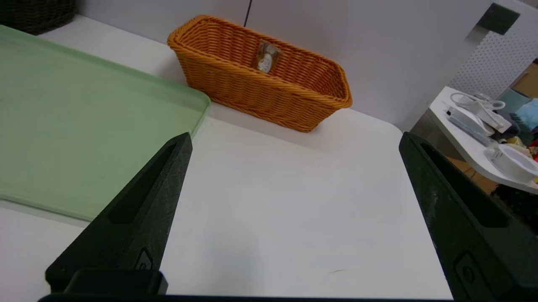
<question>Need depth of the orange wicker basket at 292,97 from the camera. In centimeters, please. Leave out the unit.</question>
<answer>41.4</answer>
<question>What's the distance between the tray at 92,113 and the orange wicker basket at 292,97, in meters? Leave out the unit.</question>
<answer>0.271</answer>
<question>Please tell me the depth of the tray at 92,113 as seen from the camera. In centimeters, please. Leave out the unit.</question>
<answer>34.6</answer>
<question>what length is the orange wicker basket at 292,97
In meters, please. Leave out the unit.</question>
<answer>0.272</answer>
